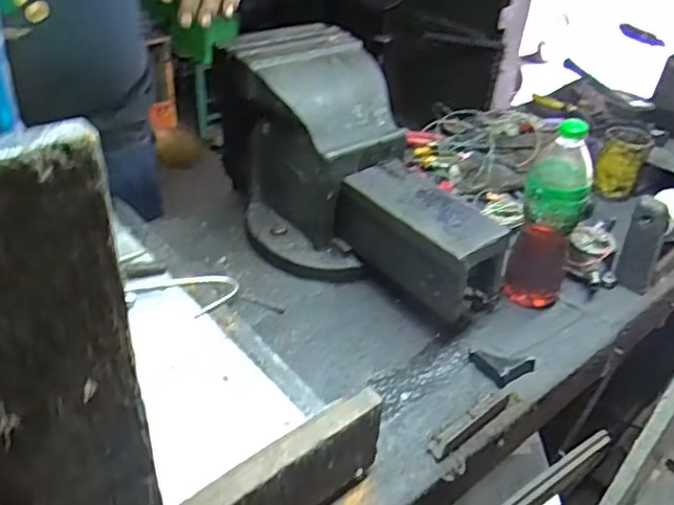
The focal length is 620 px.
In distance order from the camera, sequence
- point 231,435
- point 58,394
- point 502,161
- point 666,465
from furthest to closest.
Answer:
1. point 502,161
2. point 666,465
3. point 231,435
4. point 58,394

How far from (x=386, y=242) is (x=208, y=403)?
307mm

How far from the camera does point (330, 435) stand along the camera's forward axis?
0.551 m

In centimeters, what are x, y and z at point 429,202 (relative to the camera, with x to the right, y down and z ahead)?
(12.1, -6.5, 80.5)

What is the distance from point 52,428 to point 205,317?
1.472 feet

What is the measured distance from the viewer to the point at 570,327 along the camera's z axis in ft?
2.805

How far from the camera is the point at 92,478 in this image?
1.223 ft

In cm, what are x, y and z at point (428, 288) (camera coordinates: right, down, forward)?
(11.6, 4.5, 78.1)

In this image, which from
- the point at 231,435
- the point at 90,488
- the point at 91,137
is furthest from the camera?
the point at 231,435

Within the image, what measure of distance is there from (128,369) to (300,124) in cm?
53.0

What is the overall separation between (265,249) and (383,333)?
0.219m

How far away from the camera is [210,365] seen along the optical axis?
0.716 m

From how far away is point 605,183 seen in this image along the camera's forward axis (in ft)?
3.749

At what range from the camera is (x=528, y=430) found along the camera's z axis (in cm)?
76.3

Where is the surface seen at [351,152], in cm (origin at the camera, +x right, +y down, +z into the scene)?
(1.9, -13.4, 82.5)

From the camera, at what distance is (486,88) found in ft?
8.956

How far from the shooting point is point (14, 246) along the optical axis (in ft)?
0.883

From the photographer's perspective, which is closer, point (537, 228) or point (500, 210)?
point (537, 228)

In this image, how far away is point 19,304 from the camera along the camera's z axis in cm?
28.4

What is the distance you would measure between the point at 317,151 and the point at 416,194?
14.3 cm

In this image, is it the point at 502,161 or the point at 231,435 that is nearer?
the point at 231,435

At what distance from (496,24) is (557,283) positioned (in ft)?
6.643

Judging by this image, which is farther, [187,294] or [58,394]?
[187,294]
